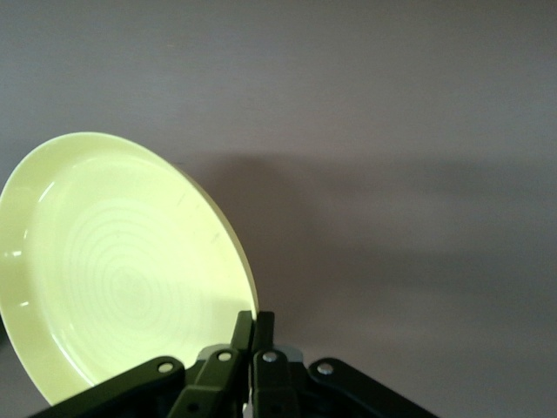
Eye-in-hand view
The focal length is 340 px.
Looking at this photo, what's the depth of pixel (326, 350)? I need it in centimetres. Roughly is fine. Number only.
33
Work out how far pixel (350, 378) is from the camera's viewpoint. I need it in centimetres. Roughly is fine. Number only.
10
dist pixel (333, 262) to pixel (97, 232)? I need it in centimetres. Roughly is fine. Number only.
19
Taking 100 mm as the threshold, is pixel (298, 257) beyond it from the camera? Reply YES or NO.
YES.
